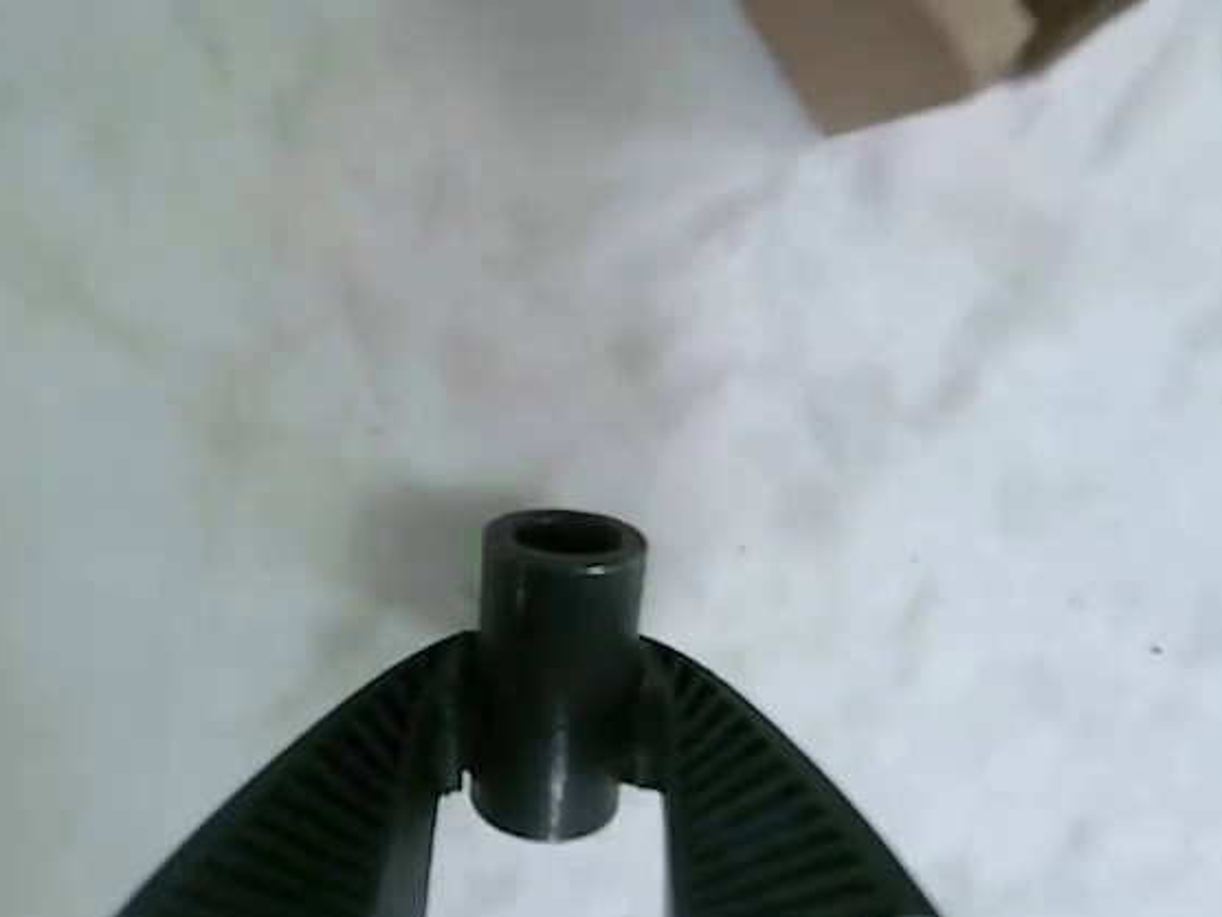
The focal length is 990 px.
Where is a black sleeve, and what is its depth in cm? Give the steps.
Position in the image: (557, 663)
Edge pixels: (546, 841), (569, 510)
Size in the image = √((569 - 546)² + (841 - 510)²) = 332 px
Actual size ≈ 3.9 cm
Distance from the camera = focal length × actual size / size in the image = 990 × 3.9 / 332 = 11.6 cm
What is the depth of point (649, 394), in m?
0.123
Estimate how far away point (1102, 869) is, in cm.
14.6
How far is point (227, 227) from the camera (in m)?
0.115
